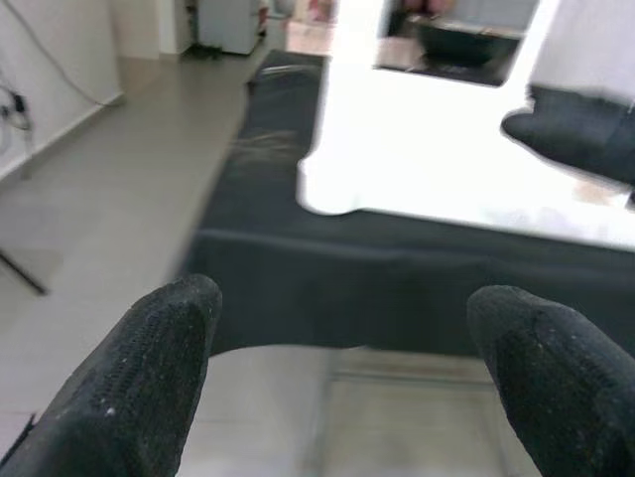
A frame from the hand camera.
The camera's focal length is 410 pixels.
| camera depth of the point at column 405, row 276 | 29.7 centimetres |
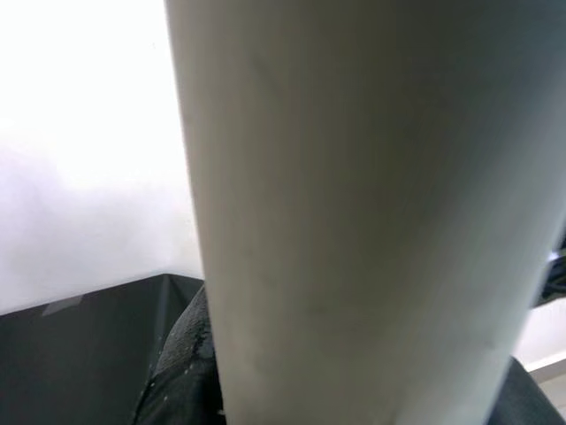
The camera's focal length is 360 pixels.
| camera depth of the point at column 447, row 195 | 4.3 centimetres |
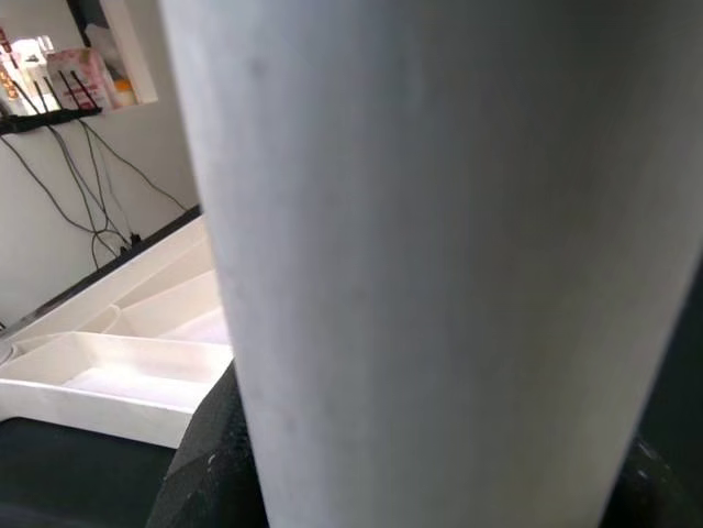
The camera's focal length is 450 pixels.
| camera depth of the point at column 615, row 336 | 5.0 centimetres |
